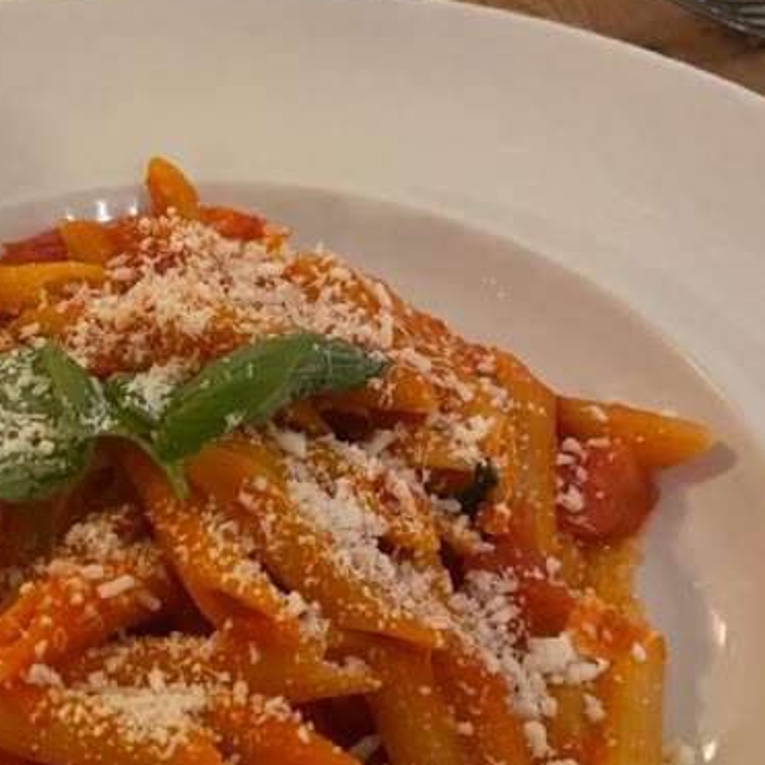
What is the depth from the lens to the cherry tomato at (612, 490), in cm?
33.9
